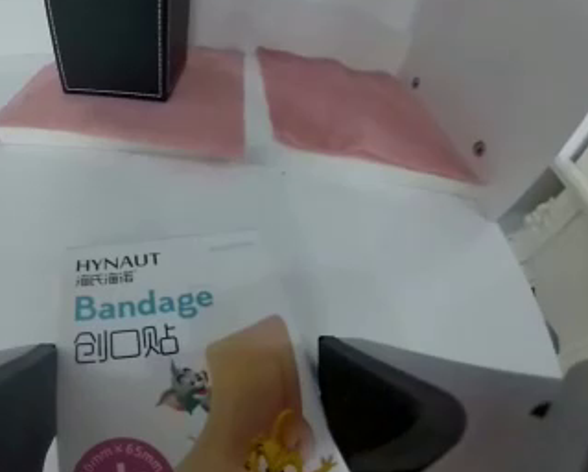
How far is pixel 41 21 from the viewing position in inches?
7.12

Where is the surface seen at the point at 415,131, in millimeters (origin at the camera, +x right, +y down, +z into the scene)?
(123, -98, 270)

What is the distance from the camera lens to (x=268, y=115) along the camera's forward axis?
208 mm

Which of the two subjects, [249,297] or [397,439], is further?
[249,297]

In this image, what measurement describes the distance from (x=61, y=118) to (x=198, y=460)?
211 mm

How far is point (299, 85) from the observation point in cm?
25.9

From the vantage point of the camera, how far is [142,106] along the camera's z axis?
16.8cm

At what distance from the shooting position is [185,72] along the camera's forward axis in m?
0.217

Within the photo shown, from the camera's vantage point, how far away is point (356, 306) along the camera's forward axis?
14.6cm

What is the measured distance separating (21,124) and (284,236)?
7.79 inches

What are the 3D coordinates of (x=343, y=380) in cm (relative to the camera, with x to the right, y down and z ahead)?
(2.0, 5.2, 10.1)

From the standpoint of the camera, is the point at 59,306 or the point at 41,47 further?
the point at 41,47

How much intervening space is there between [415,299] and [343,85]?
0.233m

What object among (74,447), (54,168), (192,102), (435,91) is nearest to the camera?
(74,447)

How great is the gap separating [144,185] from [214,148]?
2.03 inches

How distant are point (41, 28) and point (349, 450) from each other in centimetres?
46.0

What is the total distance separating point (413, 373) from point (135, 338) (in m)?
0.090

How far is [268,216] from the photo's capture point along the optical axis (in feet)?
0.522

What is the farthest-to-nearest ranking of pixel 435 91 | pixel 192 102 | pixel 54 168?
1. pixel 435 91
2. pixel 192 102
3. pixel 54 168

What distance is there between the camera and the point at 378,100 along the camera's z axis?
0.954 feet

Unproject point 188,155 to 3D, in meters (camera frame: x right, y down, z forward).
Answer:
(-0.064, -0.051, 0.162)

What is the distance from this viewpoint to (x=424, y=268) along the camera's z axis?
7.08 inches

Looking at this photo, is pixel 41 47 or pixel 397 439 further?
pixel 41 47
